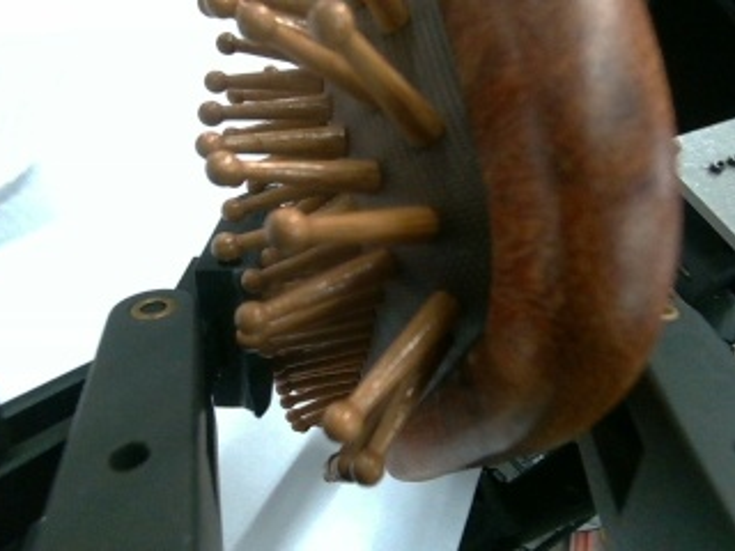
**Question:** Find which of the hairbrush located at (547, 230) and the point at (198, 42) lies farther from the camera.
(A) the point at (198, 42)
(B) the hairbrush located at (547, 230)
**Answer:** A

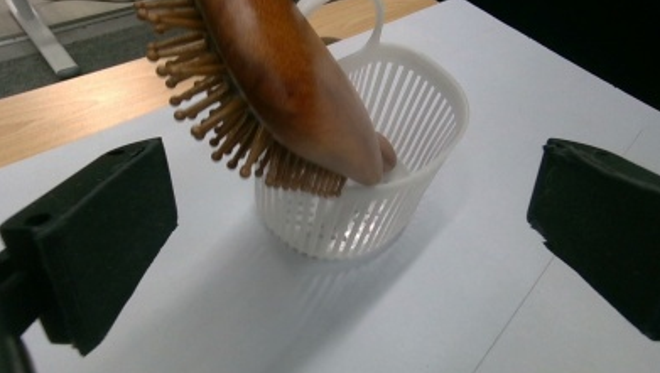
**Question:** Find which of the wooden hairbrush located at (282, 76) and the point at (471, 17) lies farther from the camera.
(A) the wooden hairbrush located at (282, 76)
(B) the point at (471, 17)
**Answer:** B

